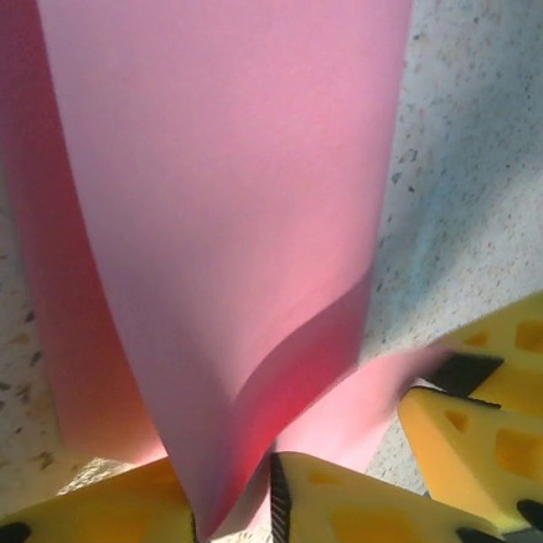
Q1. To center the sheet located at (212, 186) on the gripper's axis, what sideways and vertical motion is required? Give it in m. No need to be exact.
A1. 0.01 to the left, 0.05 up

